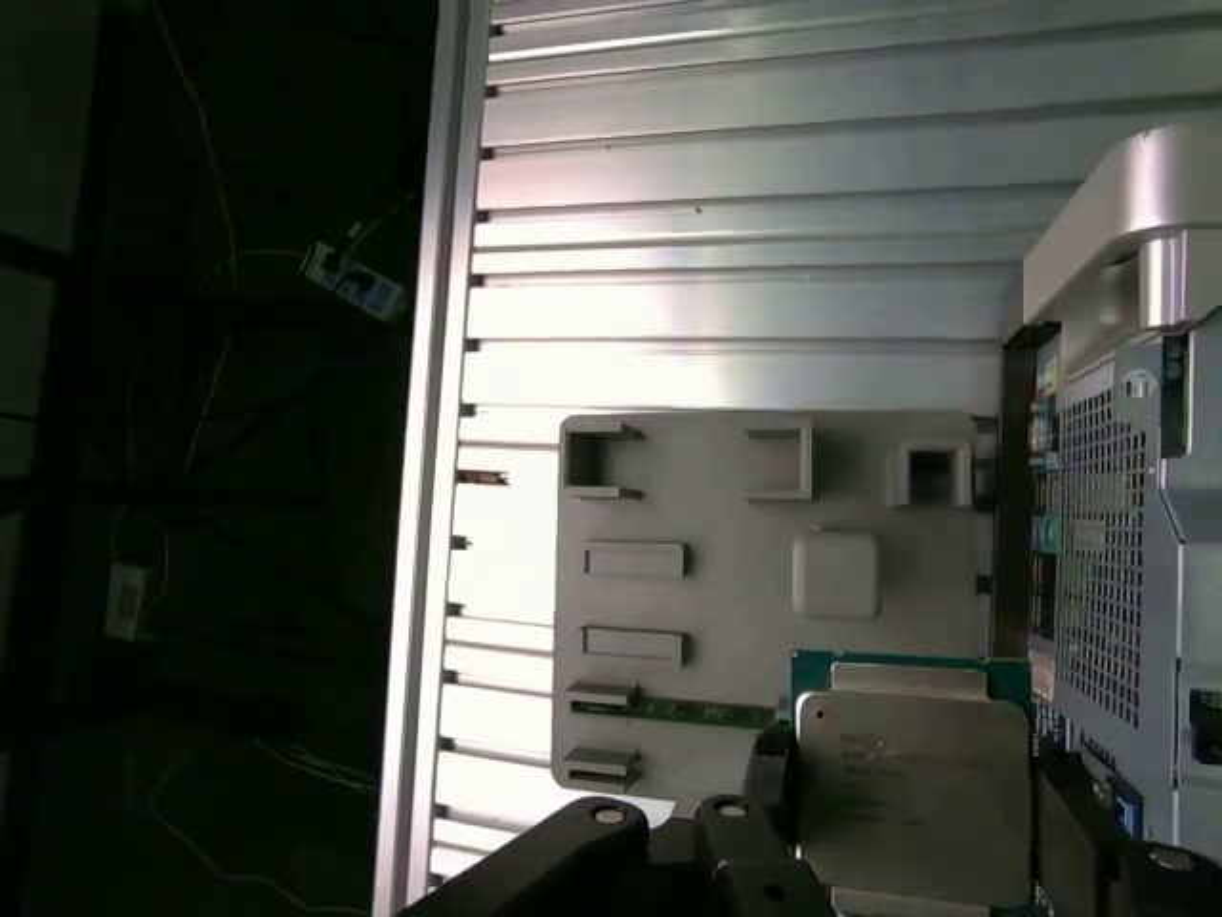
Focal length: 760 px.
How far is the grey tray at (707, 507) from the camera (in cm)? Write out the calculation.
Real size ≈ 19.1 cm
Opposite edges: (554, 607), (990, 607)
Size in pixels = 990 - 554 = 436 px
Depth = focal length * real size / size in pixels = 760 * 19.1 / 436 = 33.3 cm
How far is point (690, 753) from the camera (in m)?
0.342
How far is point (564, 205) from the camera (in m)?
0.382
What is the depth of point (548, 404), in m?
0.378
